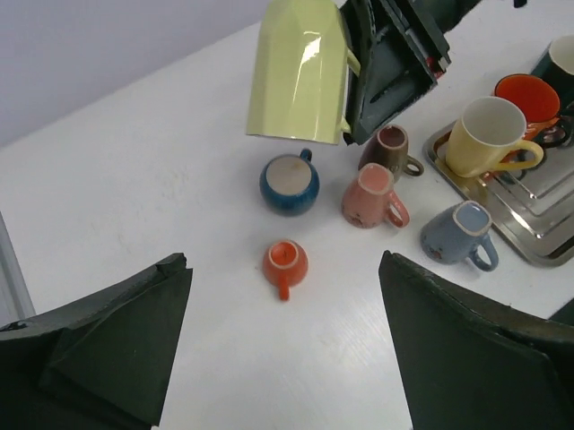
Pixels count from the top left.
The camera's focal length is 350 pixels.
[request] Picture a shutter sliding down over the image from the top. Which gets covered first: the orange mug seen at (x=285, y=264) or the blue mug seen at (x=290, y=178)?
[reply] The blue mug
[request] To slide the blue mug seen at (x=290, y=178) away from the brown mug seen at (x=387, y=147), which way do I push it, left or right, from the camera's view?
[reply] Left
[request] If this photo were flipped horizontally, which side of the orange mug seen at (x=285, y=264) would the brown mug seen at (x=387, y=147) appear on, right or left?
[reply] Left
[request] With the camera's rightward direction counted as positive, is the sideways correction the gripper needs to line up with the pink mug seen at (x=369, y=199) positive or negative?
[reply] Positive
